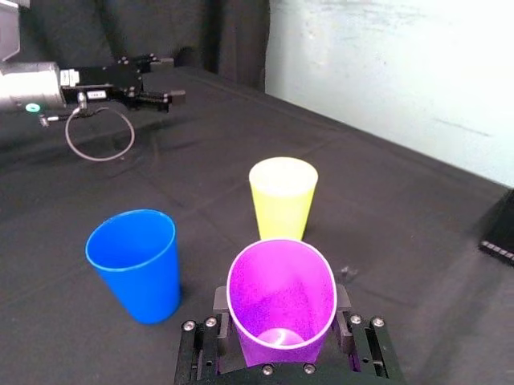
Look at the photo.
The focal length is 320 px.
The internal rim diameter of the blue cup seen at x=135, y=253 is 60mm.
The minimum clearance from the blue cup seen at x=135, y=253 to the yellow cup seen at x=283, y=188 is 76mm.
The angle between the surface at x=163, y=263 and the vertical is 7 degrees.
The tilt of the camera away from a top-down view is 53 degrees.
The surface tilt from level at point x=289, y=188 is 7 degrees.
